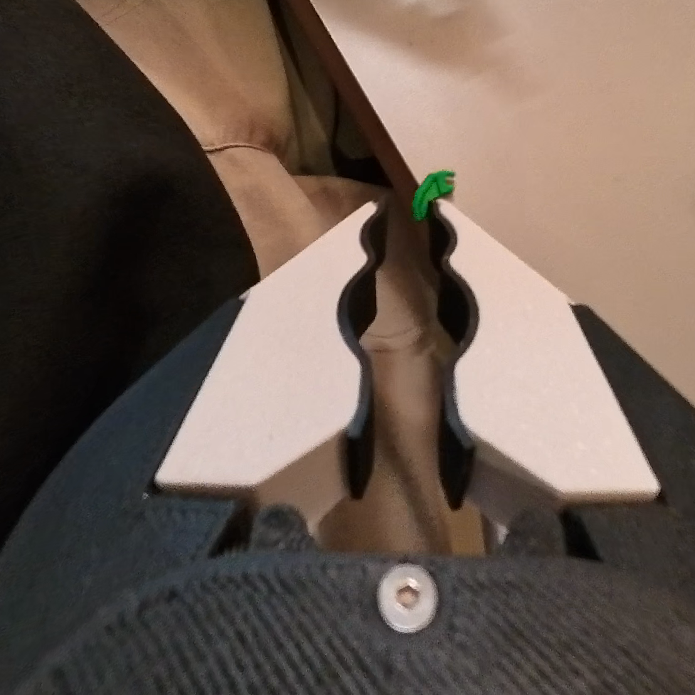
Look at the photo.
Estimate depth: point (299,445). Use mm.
about 74 mm

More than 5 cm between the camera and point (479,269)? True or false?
true

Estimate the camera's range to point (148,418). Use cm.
about 7.9 cm

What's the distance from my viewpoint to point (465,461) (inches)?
about 3.0 in

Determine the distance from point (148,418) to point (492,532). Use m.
about 0.100 m

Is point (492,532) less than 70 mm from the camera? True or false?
false

